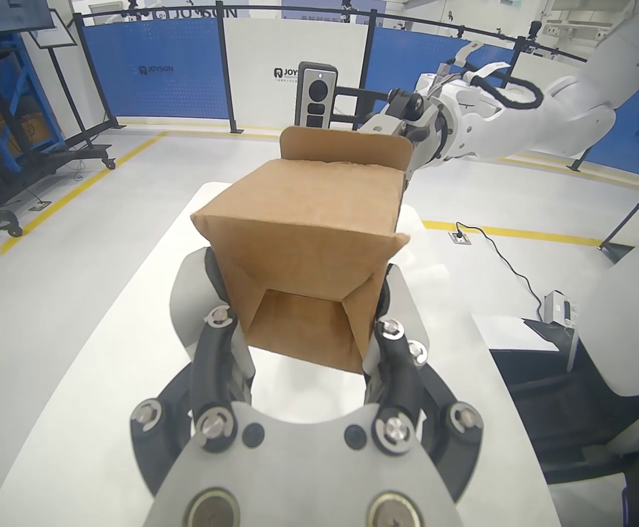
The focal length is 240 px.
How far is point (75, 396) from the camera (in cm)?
26.4
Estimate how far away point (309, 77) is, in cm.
21.2
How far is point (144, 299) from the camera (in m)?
0.375
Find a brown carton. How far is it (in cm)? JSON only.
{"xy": [302, 236], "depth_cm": 8.3}
